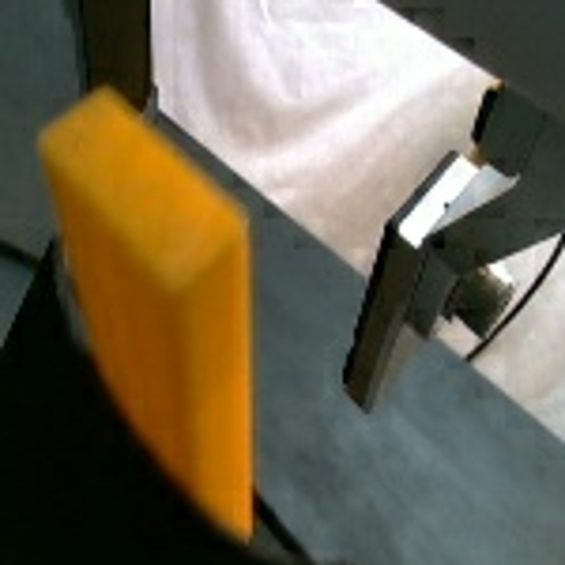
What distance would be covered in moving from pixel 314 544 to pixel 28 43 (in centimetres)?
36.4

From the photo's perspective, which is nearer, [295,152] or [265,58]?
[295,152]

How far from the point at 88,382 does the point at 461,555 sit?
0.290m

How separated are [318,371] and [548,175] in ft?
1.192

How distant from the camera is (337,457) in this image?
0.408 meters

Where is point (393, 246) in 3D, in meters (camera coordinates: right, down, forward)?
(0.020, -0.005, 0.112)

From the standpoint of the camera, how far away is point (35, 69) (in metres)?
0.467

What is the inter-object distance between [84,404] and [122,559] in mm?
36

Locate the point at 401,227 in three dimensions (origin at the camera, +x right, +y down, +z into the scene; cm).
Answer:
(2.1, -0.7, 11.0)

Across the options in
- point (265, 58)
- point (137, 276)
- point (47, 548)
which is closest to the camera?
point (137, 276)

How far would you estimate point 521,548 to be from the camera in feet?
1.281

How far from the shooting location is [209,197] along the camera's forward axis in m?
0.122

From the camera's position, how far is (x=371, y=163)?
63.5cm

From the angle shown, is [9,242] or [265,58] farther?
[265,58]

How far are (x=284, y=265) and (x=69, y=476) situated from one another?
1.180 feet

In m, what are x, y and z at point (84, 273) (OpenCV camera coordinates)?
(-0.049, -0.002, 0.142)

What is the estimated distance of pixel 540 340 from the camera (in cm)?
56.0

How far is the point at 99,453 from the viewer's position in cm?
16.3

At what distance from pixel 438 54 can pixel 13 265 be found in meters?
0.447

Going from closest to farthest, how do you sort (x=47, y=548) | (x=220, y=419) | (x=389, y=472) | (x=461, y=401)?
(x=220, y=419) < (x=47, y=548) < (x=389, y=472) < (x=461, y=401)

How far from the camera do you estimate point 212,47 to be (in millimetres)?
752

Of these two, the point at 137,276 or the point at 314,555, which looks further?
the point at 314,555

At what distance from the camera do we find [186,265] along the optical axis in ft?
0.376
